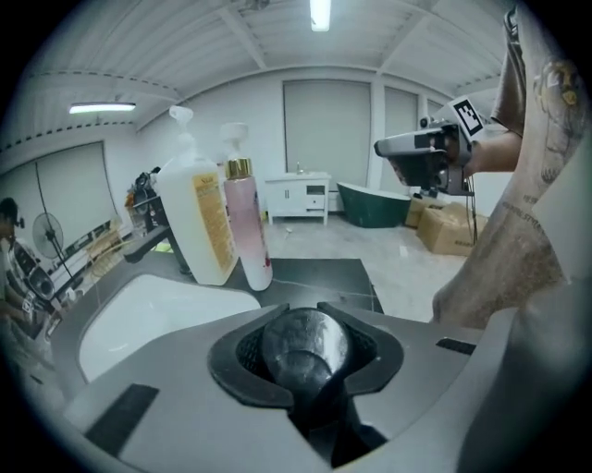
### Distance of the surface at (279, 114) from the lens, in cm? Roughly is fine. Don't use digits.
Two hundred four centimetres

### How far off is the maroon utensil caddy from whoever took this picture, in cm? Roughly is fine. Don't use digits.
Can't see any maroon utensil caddy

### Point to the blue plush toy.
Blue plush toy not found

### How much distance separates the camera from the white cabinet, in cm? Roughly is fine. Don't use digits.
Two hundred twenty-two centimetres

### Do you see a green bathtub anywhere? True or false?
True

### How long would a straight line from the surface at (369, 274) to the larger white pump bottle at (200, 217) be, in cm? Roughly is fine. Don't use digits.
One hundred thirty-nine centimetres

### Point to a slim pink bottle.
(247, 231)

